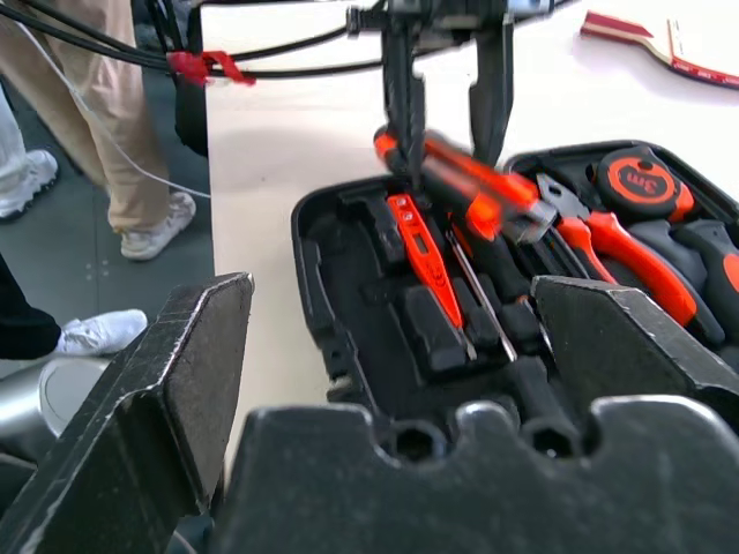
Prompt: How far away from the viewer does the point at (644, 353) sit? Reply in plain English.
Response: About 6.7 cm from the camera.

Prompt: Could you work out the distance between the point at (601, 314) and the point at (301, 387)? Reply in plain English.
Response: Roughly 17.5 cm.

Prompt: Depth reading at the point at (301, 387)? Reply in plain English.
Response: I'd say 23.0 cm.

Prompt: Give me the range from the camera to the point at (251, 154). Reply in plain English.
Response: Maybe 35.6 cm.

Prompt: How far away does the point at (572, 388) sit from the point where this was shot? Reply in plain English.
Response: Its depth is about 9.0 cm.

